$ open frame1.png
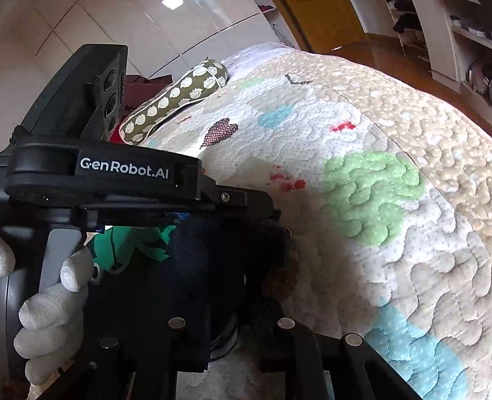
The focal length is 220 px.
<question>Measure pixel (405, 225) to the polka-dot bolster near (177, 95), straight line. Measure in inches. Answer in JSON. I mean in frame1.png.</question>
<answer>{"result_in": 25.3}</answer>
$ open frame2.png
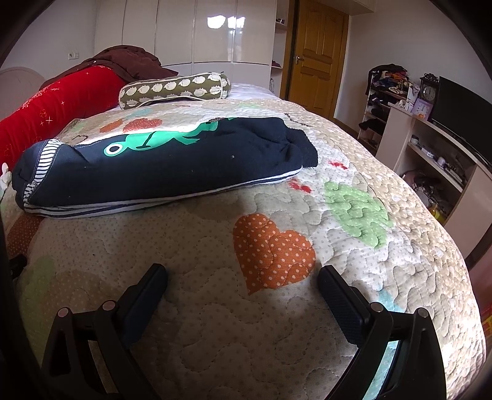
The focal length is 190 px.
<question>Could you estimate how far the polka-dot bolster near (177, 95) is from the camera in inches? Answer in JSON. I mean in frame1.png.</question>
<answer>{"result_in": 22.9}</answer>
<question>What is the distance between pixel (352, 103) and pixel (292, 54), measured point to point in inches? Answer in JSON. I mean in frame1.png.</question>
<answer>{"result_in": 15.3}</answer>
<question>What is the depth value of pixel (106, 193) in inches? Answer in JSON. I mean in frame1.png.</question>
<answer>{"result_in": 2.4}</answer>
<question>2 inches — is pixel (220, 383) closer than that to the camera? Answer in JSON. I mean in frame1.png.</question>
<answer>{"result": false}</answer>
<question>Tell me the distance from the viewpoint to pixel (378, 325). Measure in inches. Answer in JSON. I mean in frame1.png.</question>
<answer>{"result_in": 3.3}</answer>
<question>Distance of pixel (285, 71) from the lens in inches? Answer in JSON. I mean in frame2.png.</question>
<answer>{"result_in": 81.2}</answer>
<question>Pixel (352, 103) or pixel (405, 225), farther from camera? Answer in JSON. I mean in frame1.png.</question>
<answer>{"result": "pixel (352, 103)"}</answer>
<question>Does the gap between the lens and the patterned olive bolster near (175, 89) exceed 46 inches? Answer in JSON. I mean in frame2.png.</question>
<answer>{"result": false}</answer>
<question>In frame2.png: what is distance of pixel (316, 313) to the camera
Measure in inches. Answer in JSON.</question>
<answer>{"result_in": 3.4}</answer>
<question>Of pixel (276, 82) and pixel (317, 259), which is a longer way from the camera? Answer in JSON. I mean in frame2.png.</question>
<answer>{"result": "pixel (276, 82)"}</answer>
